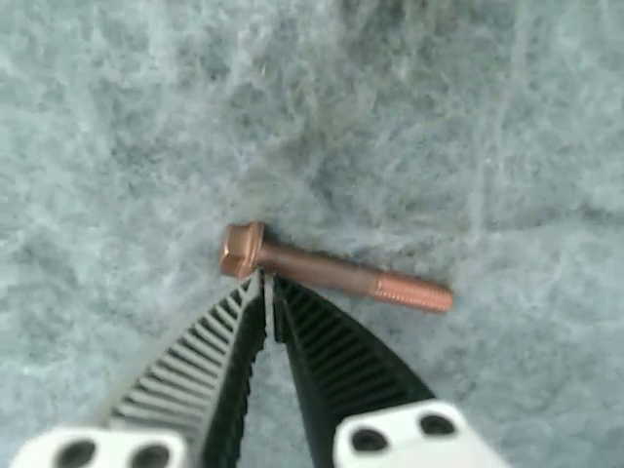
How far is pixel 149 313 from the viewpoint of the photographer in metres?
0.14

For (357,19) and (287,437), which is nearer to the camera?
(357,19)

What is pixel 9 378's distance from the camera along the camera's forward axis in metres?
0.15

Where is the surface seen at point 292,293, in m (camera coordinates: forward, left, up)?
(0.117, 0.005, -0.015)

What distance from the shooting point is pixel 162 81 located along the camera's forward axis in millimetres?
114

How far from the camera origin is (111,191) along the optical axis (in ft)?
0.41

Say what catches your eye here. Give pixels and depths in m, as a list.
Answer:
- loose bolt [331,274]: 0.132 m

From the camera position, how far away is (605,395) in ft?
0.51

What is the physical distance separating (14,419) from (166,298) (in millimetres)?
77

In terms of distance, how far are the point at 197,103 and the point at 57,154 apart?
0.04 meters

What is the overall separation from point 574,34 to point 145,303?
5.65 inches

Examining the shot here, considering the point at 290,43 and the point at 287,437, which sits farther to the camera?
the point at 287,437

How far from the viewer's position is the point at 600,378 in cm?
15.1

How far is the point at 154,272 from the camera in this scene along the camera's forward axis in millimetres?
134

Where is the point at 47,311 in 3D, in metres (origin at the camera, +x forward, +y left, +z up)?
(0.138, 0.083, -0.023)

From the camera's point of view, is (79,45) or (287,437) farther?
(287,437)

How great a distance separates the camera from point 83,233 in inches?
5.08

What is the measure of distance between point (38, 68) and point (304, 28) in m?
0.07
